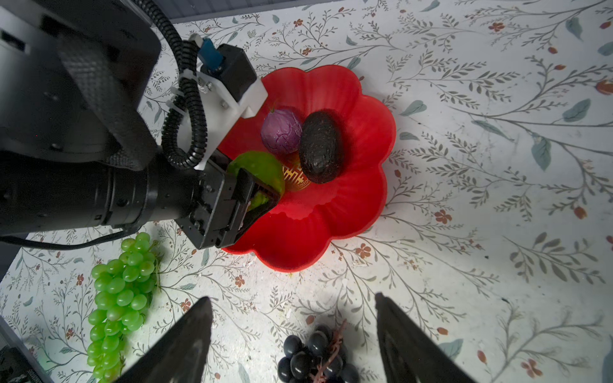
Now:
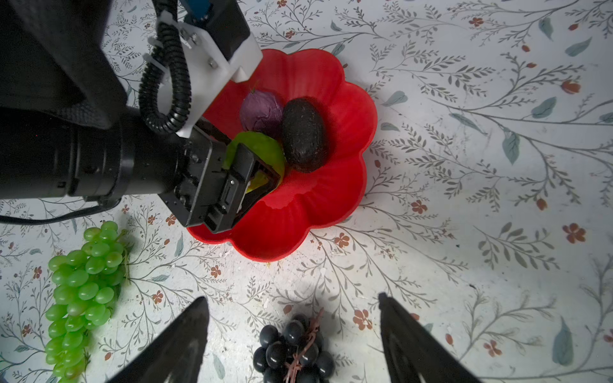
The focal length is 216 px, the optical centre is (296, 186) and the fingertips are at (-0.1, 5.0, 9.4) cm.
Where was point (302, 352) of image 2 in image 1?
[327, 364]
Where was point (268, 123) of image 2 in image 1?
[289, 139]
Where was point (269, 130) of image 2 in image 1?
[290, 145]
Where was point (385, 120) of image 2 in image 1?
[404, 130]
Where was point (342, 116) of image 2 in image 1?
[360, 129]
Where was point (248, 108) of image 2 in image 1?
[269, 127]
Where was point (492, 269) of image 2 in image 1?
[527, 282]
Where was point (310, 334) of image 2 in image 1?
[334, 345]
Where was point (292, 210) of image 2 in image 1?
[312, 221]
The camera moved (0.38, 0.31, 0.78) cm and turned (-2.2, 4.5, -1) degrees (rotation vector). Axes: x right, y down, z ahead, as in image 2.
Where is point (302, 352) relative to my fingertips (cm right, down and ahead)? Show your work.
Match in image 1: (327, 364)
Lens distortion: small
Corrected for the turn = (327, 364) rotated by (2.2, -4.5, 1) degrees = (306, 350)
Shift in x = 306 - 302 = 4 px, too small to triangulate
Depth by eye ~ 18.0 cm
Right of the camera ~ 0.6 cm
Down from the camera ~ 13.0 cm
From the fingertips = (right, down, depth) - fingertips = (0.6, 13.0, 18.0) - (-0.1, 5.0, 9.4) = (0.7, 8.0, 8.6) cm
Between the fingers? no
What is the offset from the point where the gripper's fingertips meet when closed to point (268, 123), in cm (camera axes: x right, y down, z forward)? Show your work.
Match in image 1: (289, 139)
Lens distortion: small
Corrected for the turn = (289, 139) rotated by (2.2, -4.5, 1) degrees = (273, 130)
Shift in y = 130 - 123 = 7 px, too small to triangulate
Depth by eye ~ 26.6 cm
Right of the camera ~ -3.4 cm
Down from the camera ~ -7.3 cm
From the fingertips = (right, down, depth) - fingertips = (-3.4, -7.3, 26.6) - (-0.1, 5.0, 9.4) = (-3.3, -12.3, 17.2) cm
Between the fingers? no
